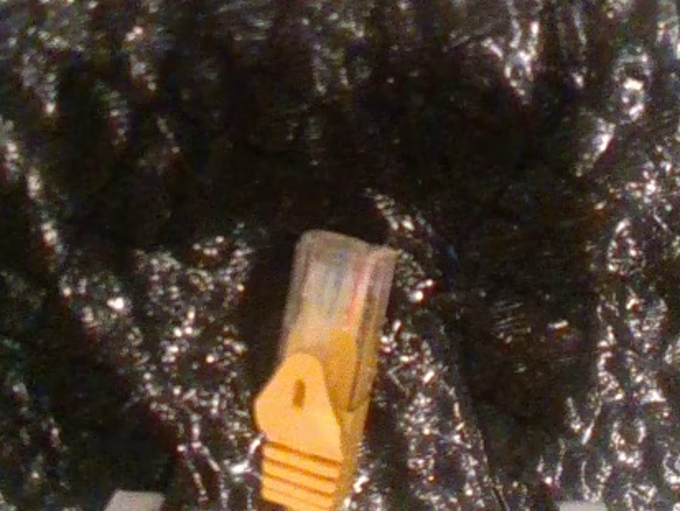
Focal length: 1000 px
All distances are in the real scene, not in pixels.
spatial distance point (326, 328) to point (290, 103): 28 mm
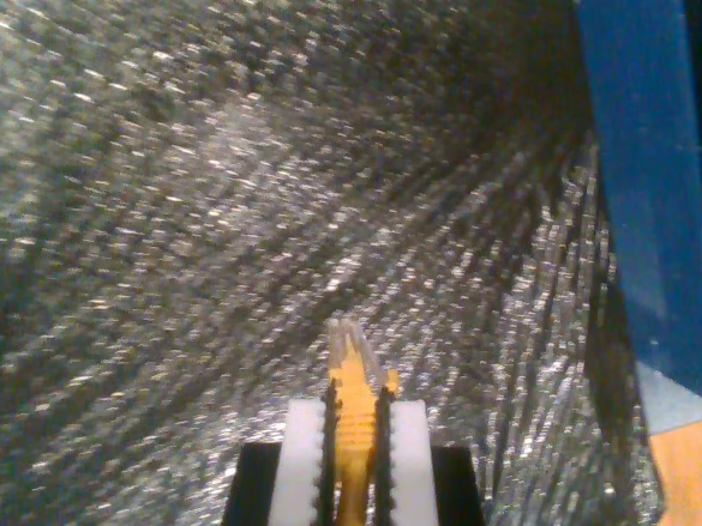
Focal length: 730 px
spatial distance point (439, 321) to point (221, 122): 121 mm
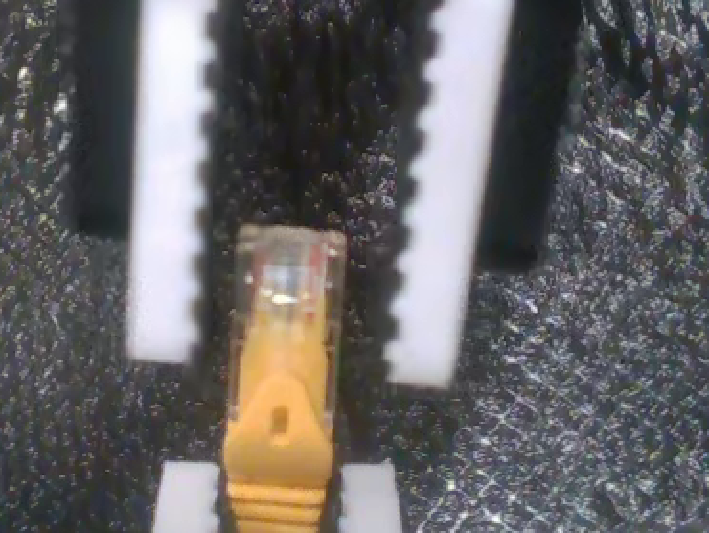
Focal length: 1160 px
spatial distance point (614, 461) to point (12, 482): 202 mm
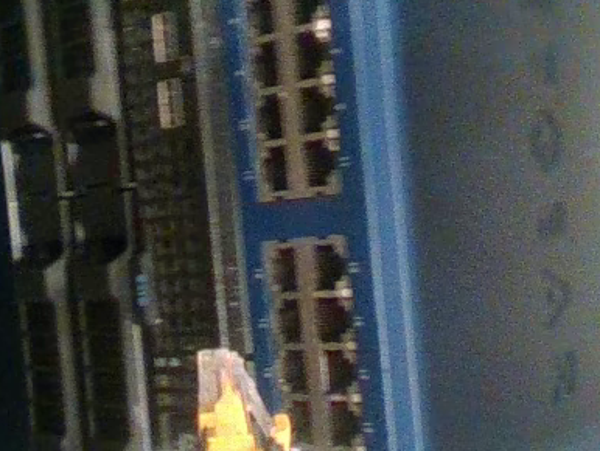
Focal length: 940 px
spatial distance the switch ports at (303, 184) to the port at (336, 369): 49 mm
